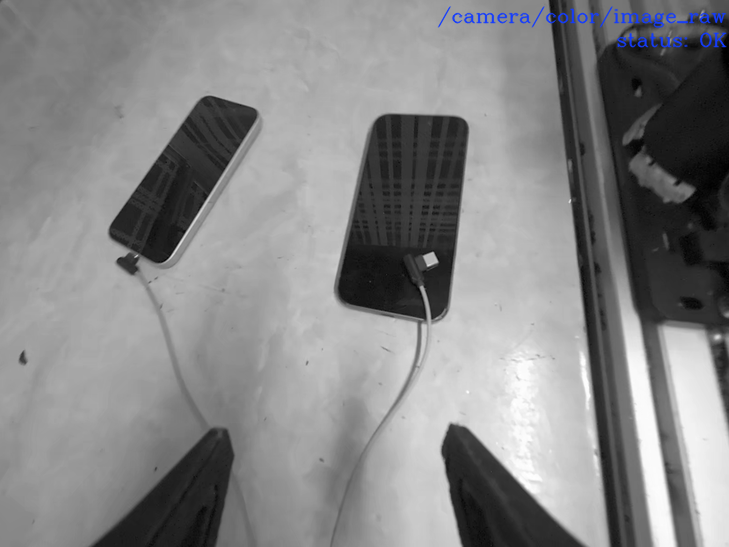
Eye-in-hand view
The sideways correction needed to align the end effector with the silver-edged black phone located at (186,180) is 12 cm to the left.
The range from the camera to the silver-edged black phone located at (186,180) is 25 cm.
